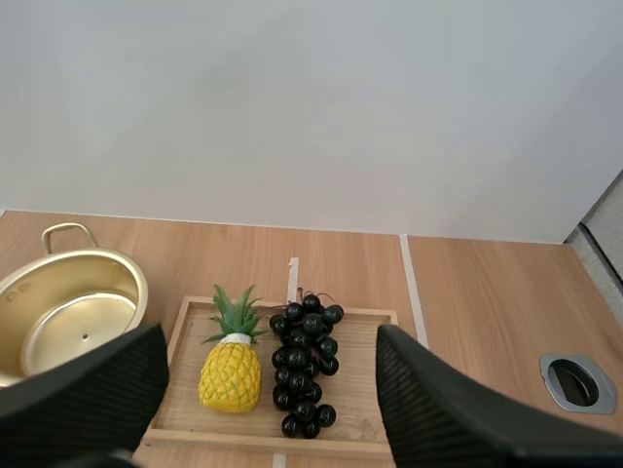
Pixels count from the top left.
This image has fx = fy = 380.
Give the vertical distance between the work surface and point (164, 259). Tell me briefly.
It's 0 millimeters up.

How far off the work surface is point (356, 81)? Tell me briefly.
It's 236 millimeters up.

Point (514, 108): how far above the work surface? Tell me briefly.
It's 217 millimeters up.

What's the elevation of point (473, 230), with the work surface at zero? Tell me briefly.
Its height is 17 millimeters.

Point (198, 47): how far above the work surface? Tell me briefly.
Its height is 261 millimeters.

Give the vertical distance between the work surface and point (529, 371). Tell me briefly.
It's 0 millimeters up.

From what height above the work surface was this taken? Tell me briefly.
It's 420 millimeters up.

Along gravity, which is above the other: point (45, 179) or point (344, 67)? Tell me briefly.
Point (344, 67) is higher.

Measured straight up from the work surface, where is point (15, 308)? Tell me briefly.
Its height is 49 millimeters.

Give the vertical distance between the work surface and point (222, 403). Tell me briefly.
Its height is 54 millimeters.

